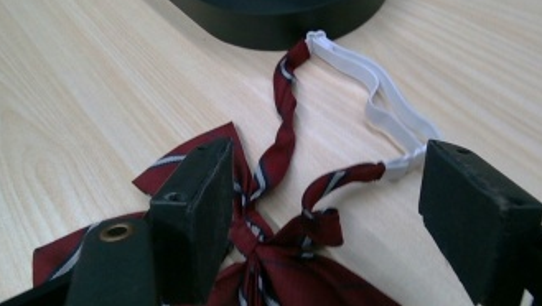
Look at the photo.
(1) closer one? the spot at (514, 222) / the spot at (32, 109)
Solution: the spot at (514, 222)
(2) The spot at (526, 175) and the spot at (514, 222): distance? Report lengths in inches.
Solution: 4.9 in
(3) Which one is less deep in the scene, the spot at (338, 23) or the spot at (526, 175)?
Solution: the spot at (526, 175)
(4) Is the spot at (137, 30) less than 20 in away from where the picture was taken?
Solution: yes
